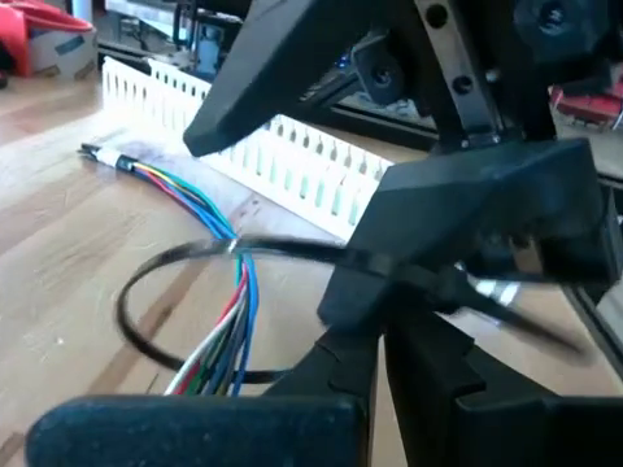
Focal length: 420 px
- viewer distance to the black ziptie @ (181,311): 19.8 cm
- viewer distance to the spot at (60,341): 16.9 cm
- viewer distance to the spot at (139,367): 16.6 cm
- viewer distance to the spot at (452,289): 9.7 cm
